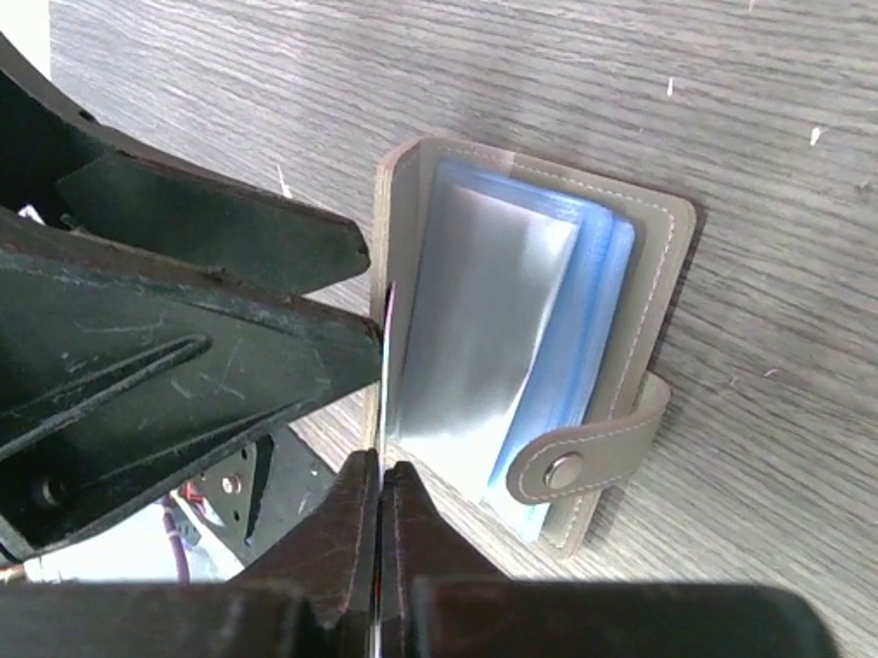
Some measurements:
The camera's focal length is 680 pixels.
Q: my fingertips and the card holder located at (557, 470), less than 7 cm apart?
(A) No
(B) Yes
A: (B)
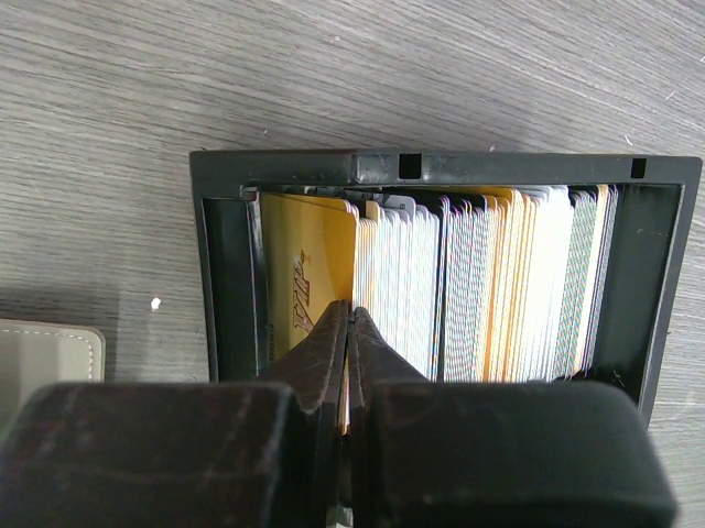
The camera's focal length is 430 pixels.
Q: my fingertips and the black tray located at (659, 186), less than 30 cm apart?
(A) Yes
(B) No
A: (A)
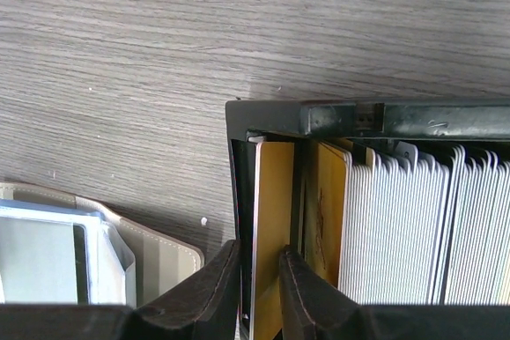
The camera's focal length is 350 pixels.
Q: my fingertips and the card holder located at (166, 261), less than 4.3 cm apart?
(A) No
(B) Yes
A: (A)
